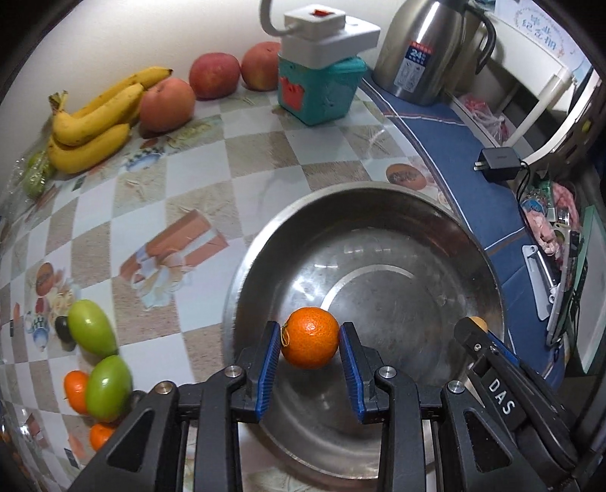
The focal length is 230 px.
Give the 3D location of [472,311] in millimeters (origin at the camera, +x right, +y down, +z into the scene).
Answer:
(159, 43, 180)

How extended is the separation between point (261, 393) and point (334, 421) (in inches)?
4.54

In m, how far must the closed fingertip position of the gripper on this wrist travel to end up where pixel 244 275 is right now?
0.050

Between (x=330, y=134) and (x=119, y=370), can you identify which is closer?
(x=119, y=370)

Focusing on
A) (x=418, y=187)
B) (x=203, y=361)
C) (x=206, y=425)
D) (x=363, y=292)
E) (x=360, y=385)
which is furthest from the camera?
(x=418, y=187)

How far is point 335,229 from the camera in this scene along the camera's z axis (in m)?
0.186

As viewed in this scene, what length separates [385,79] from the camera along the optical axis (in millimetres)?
290

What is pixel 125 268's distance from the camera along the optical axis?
0.161 meters

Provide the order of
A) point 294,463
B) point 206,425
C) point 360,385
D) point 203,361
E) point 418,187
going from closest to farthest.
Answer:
point 206,425 < point 360,385 < point 294,463 < point 203,361 < point 418,187

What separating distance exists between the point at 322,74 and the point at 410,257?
0.642 ft

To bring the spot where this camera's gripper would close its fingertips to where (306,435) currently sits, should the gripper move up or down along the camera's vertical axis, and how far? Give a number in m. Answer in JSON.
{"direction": "down", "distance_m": 0.084}

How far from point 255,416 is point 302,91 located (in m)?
0.271

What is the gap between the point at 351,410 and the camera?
0.497 feet

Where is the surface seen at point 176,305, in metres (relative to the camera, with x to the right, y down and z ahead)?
(-0.102, 0.031, 0.160)

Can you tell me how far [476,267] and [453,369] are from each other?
0.097m

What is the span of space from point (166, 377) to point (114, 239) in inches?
5.42

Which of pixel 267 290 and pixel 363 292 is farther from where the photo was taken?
pixel 363 292

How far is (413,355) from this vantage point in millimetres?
170

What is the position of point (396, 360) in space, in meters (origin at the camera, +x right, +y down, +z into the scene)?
(0.072, 0.076, 0.167)

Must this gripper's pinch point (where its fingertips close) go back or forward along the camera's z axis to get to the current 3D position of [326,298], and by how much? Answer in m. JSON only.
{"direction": "forward", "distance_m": 0.047}

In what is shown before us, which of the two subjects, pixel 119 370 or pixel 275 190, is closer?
pixel 119 370

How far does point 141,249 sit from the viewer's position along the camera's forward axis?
0.552 feet

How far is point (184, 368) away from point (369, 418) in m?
0.145

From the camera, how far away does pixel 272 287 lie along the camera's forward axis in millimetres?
163

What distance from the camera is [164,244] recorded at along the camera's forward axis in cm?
17.3

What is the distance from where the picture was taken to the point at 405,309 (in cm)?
18.2

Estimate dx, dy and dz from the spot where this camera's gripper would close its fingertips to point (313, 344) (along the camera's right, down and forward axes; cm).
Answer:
(0.4, 0.6, -1.3)
